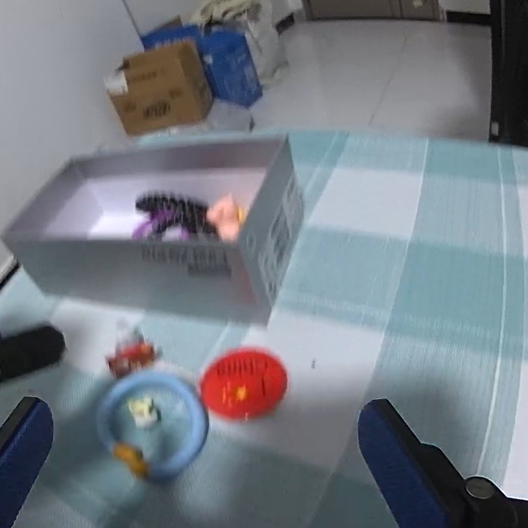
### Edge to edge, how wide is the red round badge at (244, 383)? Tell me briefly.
0.043 meters wide.

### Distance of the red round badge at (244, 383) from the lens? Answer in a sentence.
It's about 0.188 meters away.

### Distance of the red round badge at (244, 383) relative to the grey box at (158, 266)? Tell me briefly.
Around 0.073 meters, point to point.

